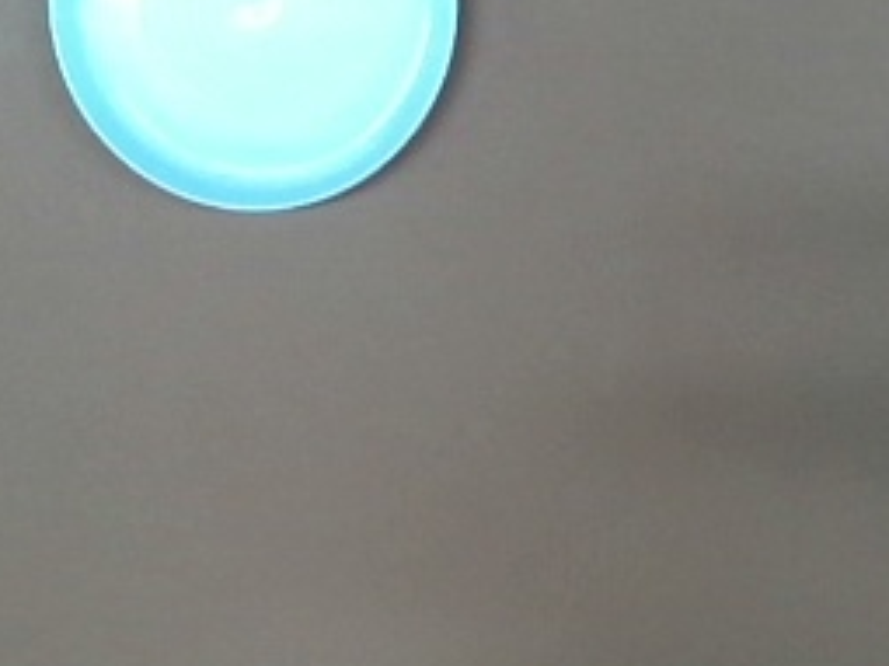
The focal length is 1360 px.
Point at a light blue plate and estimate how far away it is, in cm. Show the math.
Pixel: (256, 1)
Edge pixels: (50, 1), (454, 1)
Apparent size = 454 − 50 = 404 px
Real size ≈ 18.3 cm
Distance from the camera = focal length × real size ÷ apparent size = 1360 × 18.3 ÷ 404 = 61.6 cm
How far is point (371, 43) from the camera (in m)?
0.616
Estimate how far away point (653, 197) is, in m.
0.628
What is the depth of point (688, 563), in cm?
65.9
